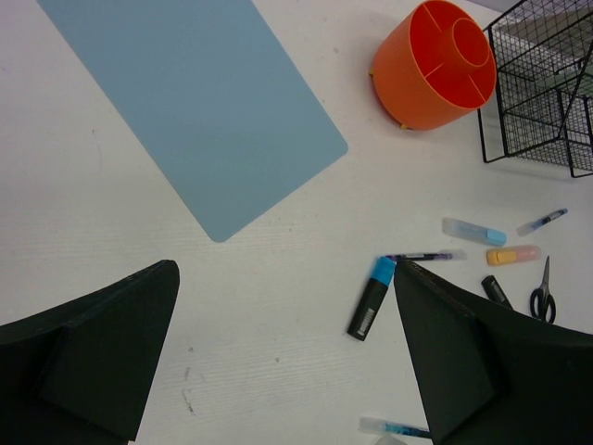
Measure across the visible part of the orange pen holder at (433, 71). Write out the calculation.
True span ~ 14.6 cm
Opposite edges: (394, 30), (474, 110)
Apparent span = sqrt((474 - 394)**2 + (110 - 30)**2) = 113 px
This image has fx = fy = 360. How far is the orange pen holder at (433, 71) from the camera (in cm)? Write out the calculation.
Distance = focal length * true span / apparent span = 360 * 14.6 / 113 = 46.5 cm
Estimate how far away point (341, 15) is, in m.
0.505
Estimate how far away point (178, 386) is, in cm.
34.6
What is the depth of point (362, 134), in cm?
48.6
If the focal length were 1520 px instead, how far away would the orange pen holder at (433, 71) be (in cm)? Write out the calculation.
Distance = focal length * true span / apparent span = 1520 * 14.6 / 113 = 196.4 cm
